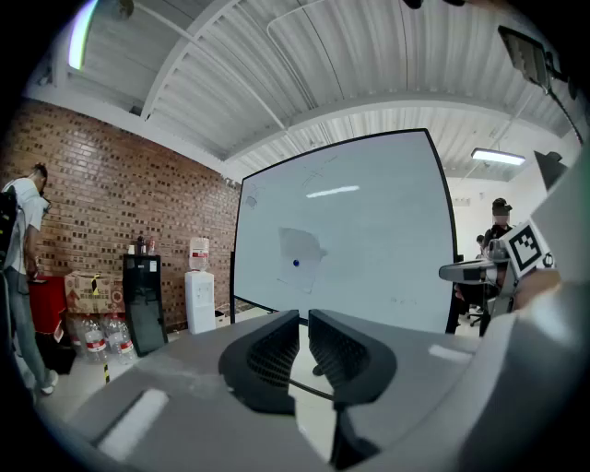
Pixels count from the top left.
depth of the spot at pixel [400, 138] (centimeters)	44
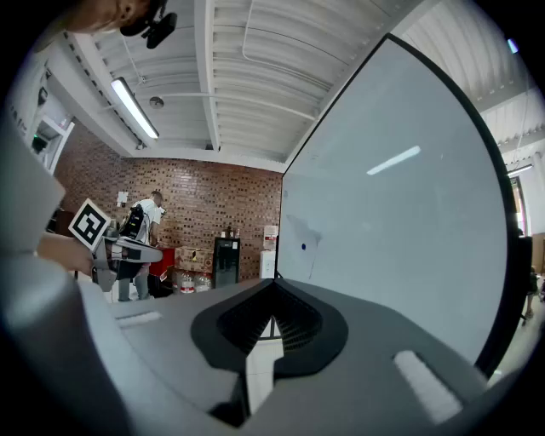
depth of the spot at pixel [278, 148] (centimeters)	209
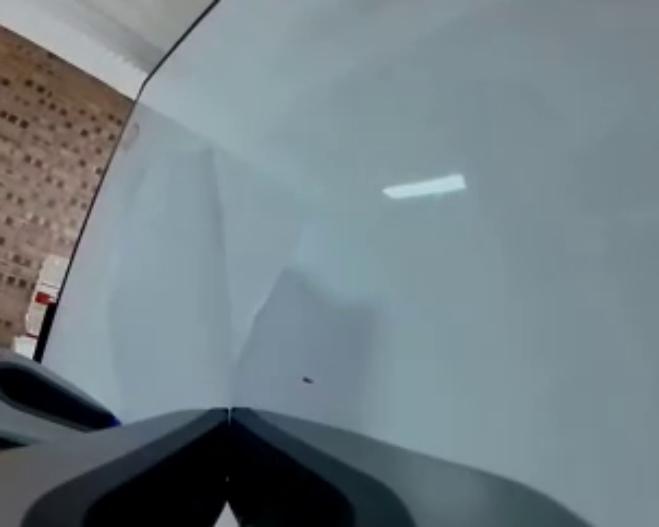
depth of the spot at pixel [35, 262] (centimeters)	115
